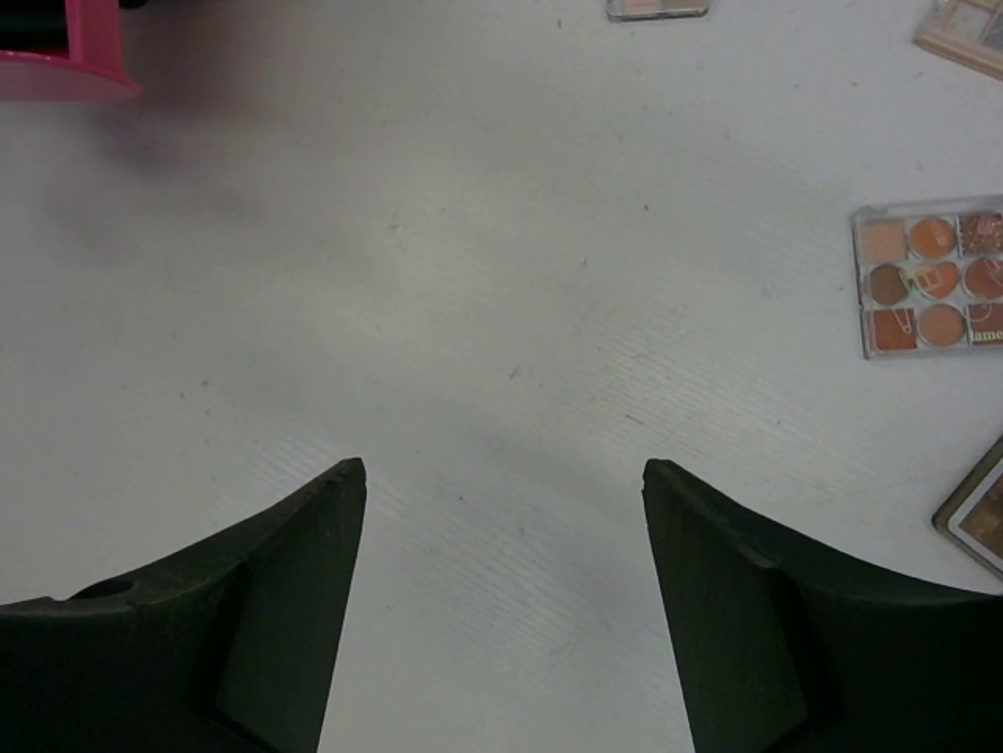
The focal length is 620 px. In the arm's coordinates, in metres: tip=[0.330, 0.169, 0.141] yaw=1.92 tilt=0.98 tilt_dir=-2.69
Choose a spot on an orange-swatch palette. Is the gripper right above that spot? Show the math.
Orange-swatch palette: pixel (933, 280)
Going straight down, the gripper lands at: (555, 470)
Gap right in the image: about 0.177 m
Gap up in the image: about 0.085 m
Image right, in the arm's axes = (cos(yaw), sin(yaw)) = (cos(1.92), sin(1.92)) = (-0.342, 0.940)
Image up, in the arm's axes = (-sin(yaw), cos(yaw)) = (-0.940, -0.342)
Move = gap right * image right + gap up * image up = 0.177 * (-0.342, 0.940) + 0.085 * (-0.940, -0.342) = (-0.140, 0.137) m
Target = tip + move = (0.330, 0.169) + (-0.140, 0.137) = (0.190, 0.306) m
Length of the move = sqrt((-0.140)^2 + 0.137^2) = 0.196 m
Lined up (within 0.02 m)? 0.196 >= 0.02, so no
